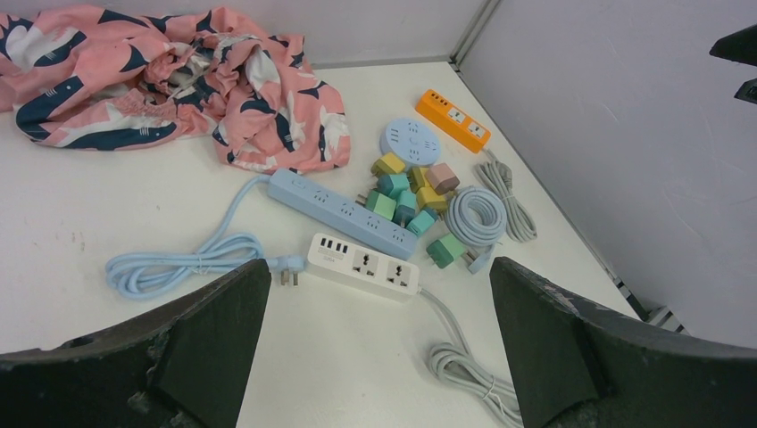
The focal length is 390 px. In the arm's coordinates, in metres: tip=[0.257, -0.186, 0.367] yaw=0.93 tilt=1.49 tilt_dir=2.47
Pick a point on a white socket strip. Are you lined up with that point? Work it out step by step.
White socket strip: pixel (343, 262)
Where the gripper would land if lowered vertically: (273, 403)
Offset right in the image ~ 0.063 m
Offset up in the image ~ 0.171 m
Image right, in the arm's axes = (cos(yaw), sin(yaw)) = (cos(0.93), sin(0.93)) = (0.598, 0.802)
Image up, in the arm's axes = (-sin(yaw), cos(yaw)) = (-0.802, 0.598)
Move = offset right * image right + offset up * image up = 0.063 * (0.598, 0.802) + 0.171 * (-0.802, 0.598) = (-0.099, 0.153) m
Goal = tip + move = (0.257, -0.186) + (-0.099, 0.153) = (0.158, -0.033) m
Length of the move = sqrt((-0.099)**2 + 0.153**2) = 0.182 m
Lined up (within 0.02 m)? 0.182 >= 0.02, so no
